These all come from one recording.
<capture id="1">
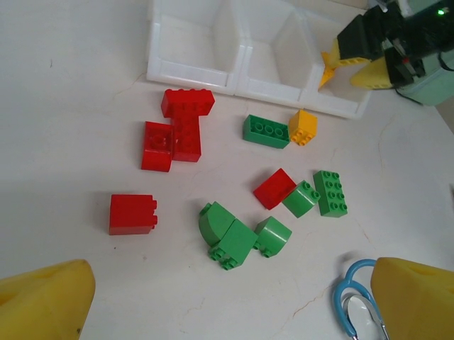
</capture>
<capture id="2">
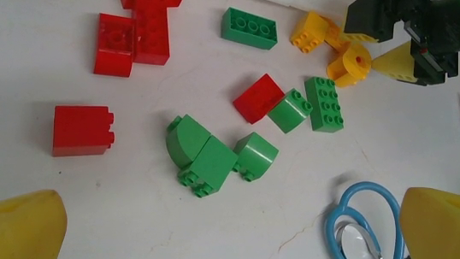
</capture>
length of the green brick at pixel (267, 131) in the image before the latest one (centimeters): 6.9
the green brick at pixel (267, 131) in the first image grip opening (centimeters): 3.8
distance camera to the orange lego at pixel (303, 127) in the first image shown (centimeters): 40.9
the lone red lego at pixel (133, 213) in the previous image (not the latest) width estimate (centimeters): 3.9
